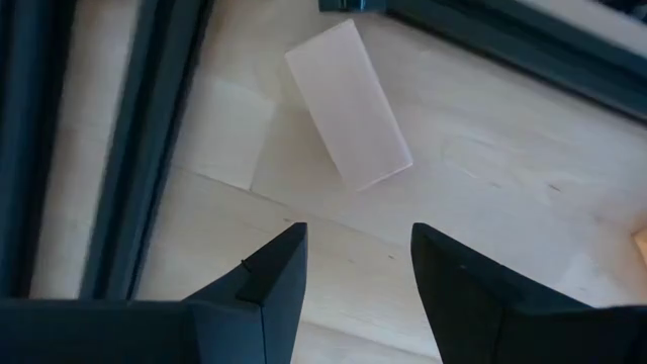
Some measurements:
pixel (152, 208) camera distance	6.5in
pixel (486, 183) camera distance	6.8in
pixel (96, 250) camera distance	6.2in
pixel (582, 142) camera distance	6.6in
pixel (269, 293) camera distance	2.6in
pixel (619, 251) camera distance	7.2in
